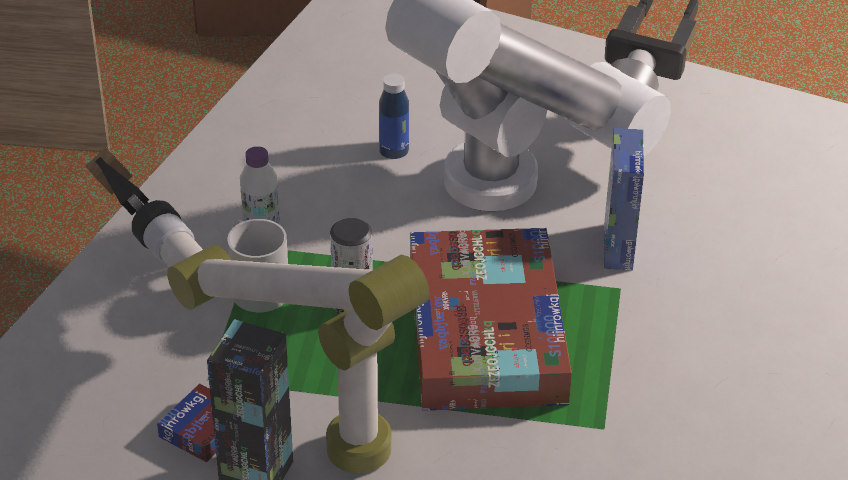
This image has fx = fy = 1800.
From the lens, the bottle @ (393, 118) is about 2.55 meters away.
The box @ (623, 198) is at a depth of 2.34 meters.
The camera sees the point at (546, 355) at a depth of 2.22 meters.
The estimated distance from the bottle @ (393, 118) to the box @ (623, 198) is 0.39 meters.
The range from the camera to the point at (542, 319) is 2.27 meters.
